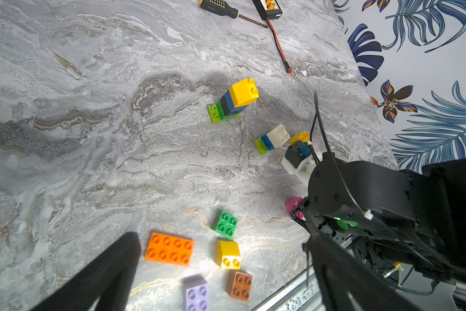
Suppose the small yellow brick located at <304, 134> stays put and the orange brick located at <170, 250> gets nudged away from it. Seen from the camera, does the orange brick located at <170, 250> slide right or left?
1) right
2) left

2

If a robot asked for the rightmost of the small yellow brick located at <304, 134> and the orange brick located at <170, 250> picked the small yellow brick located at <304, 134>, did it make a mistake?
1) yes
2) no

2

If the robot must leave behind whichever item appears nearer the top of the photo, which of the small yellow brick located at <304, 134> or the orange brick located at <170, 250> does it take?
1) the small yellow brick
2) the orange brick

2

